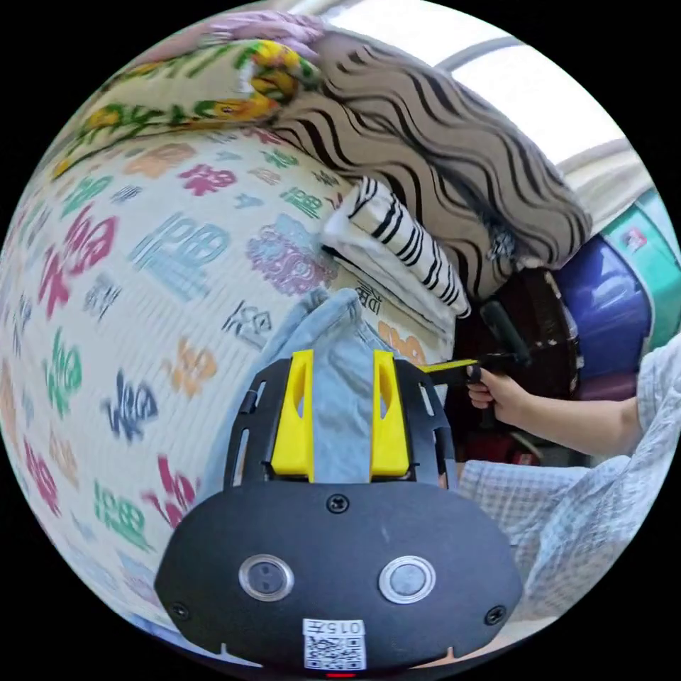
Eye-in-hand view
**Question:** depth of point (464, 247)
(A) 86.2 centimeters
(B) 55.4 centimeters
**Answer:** B

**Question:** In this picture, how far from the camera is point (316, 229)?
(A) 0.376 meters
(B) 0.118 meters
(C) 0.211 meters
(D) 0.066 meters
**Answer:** A

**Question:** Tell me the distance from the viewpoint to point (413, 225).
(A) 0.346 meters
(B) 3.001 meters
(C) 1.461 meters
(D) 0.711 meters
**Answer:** A

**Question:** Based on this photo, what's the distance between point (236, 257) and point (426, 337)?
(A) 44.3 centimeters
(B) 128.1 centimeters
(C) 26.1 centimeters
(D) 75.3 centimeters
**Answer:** A

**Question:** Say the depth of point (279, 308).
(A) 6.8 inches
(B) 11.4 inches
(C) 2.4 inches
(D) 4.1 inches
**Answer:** B

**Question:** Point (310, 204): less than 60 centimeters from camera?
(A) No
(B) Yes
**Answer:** B

